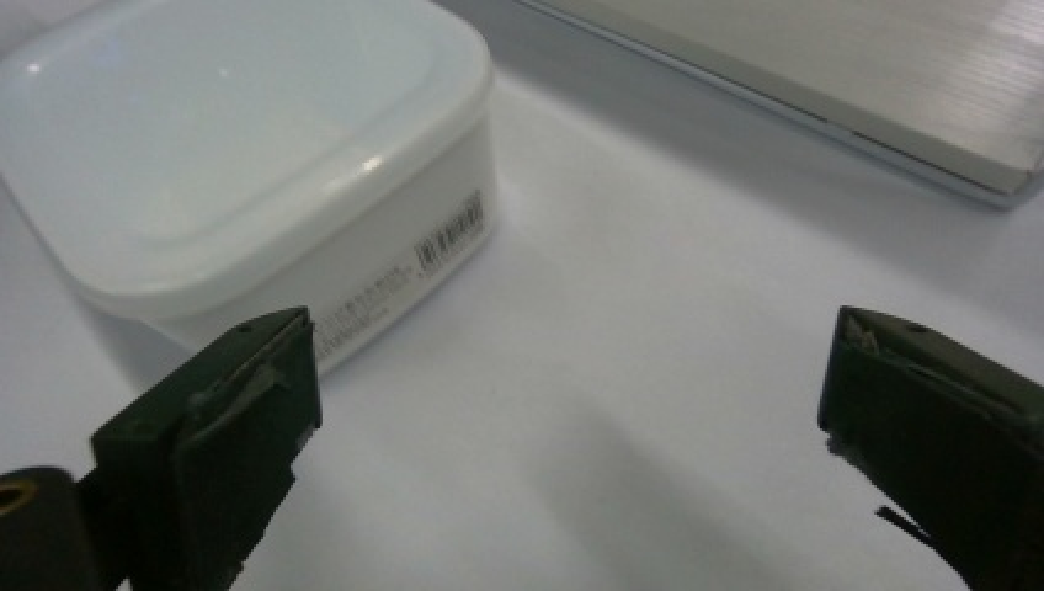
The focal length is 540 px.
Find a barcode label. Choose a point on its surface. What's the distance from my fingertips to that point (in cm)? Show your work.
Where the fingertips would meet: pixel (563, 336), depth ≈ 11.2 cm
Barcode label: pixel (437, 249), depth ≈ 16.5 cm
Ahead = object depth - fingertip depth = 16.5 - 11.2 = 5.3 cm
Right of the fingertips ≈ -3.5 cm
Down from the fingertips ≈ -2.3 cm
Total distance = √(ahead² + right² + down²) = √(5.3² + (-3.5)² + (-2.3)²) = 6.8 cm
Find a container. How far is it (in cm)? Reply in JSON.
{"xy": [294, 213], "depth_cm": 11.9}
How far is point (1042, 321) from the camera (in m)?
0.154
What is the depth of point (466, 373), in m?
0.160
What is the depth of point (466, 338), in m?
0.166
